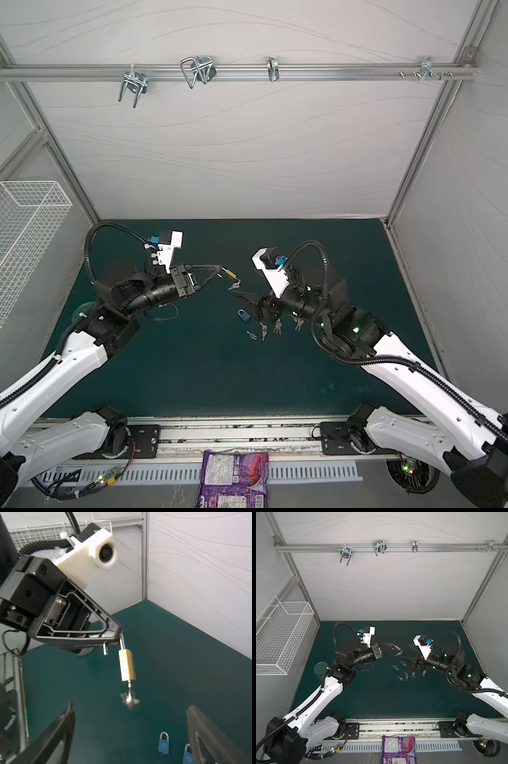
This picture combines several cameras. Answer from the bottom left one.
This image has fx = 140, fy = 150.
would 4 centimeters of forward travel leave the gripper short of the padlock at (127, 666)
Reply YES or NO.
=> NO
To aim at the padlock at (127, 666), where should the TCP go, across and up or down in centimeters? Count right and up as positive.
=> (-0.2, 1.5)
